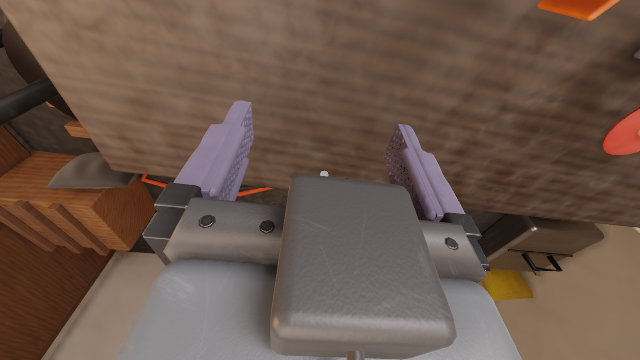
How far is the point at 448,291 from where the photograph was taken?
0.06 metres

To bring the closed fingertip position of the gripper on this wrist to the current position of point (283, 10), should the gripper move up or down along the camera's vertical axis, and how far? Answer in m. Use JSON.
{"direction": "up", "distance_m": 0.140}

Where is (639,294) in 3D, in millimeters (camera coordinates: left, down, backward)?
(-2064, 740, -1451)

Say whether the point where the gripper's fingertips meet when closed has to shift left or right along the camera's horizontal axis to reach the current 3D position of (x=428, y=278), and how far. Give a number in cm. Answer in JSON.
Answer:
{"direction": "right", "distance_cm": 1.8}

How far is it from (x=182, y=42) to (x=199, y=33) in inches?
0.95

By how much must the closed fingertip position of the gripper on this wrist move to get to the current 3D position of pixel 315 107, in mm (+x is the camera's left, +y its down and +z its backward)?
(9, -65, -152)

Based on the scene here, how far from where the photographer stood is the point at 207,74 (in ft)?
0.91

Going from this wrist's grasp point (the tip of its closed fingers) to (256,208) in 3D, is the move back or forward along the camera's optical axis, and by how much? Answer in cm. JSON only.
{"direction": "back", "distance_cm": 8.2}

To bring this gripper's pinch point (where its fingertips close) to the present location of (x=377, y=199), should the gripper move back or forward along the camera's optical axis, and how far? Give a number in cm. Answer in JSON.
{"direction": "back", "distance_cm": 10.0}

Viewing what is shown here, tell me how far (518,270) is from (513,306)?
0.49m

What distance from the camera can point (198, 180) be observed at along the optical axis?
3.51 inches

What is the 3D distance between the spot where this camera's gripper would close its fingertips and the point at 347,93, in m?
0.16

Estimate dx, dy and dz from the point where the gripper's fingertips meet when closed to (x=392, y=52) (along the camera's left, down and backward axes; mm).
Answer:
(-81, -112, -103)

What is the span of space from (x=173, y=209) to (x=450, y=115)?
1.133 ft

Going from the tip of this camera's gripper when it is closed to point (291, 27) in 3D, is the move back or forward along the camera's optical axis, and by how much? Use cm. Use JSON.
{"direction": "forward", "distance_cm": 8.6}

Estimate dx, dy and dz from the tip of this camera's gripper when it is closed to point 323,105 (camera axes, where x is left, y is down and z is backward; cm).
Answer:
(-0.2, -6.7, -15.0)

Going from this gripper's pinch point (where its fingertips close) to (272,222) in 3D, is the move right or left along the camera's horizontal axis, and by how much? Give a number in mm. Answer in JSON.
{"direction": "left", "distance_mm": 17}

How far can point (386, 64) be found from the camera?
0.27 metres

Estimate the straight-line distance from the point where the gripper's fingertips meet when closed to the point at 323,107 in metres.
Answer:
0.17

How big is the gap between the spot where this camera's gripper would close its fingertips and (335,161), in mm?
222
